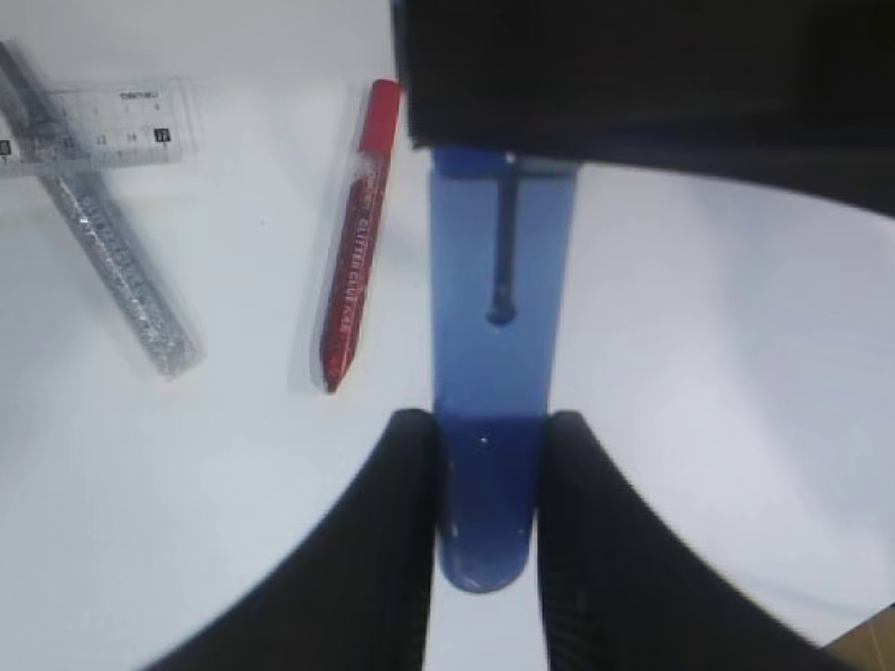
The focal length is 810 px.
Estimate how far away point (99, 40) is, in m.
0.302
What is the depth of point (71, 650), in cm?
26.8
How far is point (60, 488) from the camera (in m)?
0.274
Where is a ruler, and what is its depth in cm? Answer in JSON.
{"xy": [117, 124], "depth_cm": 28.7}
